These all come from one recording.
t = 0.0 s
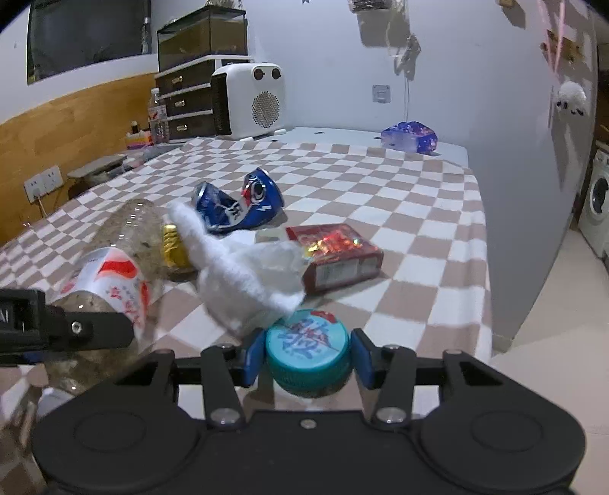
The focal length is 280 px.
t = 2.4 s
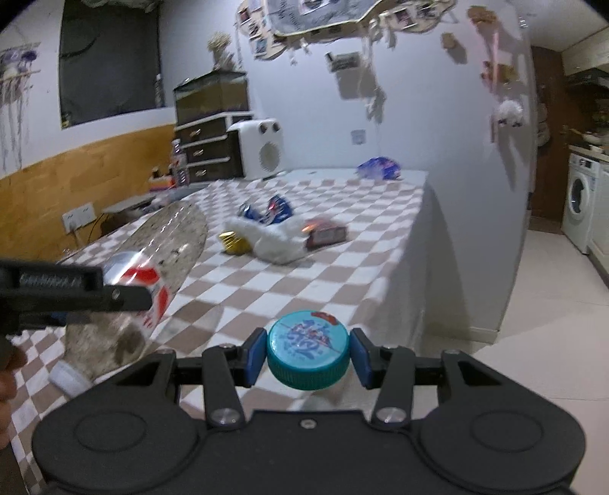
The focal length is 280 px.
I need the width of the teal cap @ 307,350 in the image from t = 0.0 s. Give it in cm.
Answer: ~3.8 centimetres
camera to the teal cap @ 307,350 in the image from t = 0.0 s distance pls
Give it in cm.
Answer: ~12.3 centimetres
